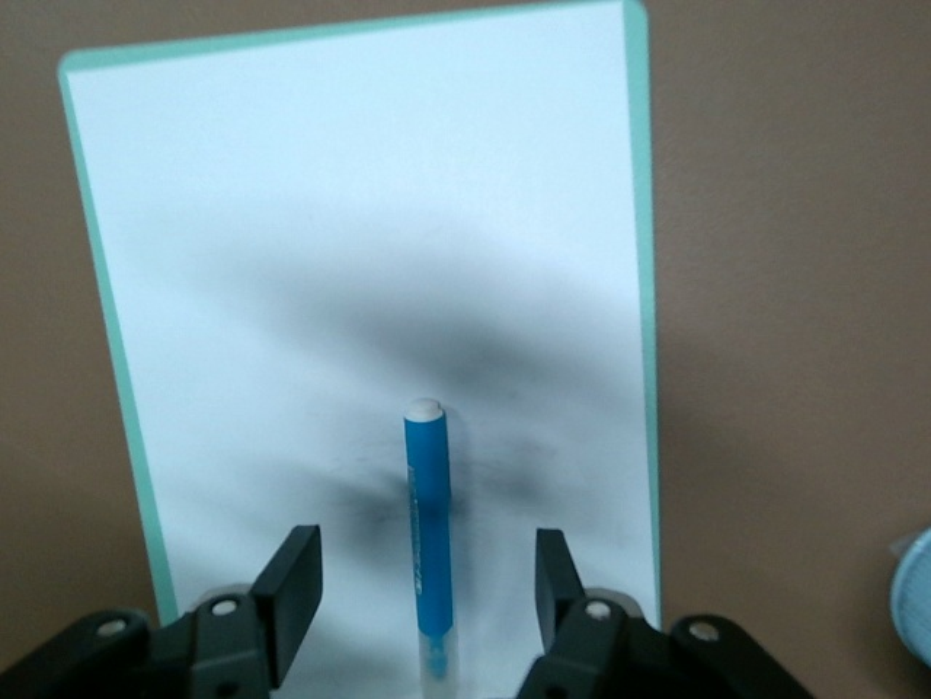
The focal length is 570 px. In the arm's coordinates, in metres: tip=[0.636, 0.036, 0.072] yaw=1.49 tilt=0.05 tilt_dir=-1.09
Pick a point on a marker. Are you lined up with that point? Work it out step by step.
Marker: at (425, 510)
Where the gripper would land: (445, 484)
Offset right in the picture ≈ -0.007 m
Offset up in the picture ≈ -0.010 m
Picture right, in the arm's axes = (cos(yaw), sin(yaw)) = (cos(1.49), sin(1.49)) = (0.081, 0.997)
Picture up, in the arm's axes = (-sin(yaw), cos(yaw)) = (-0.997, 0.081)
Move = offset right × picture right + offset up × picture up = -0.007 × (0.081, 0.997) + (-0.010) × (-0.997, 0.081) = (0.009, -0.008) m
New position = tip + move = (0.636, 0.036) + (0.009, -0.008) = (0.645, 0.028) m
Distance to move = √(0.009² + (-0.008)²) = 0.012 m
Lined up (within 0.02 m)? 0.012 < 0.02, so yes
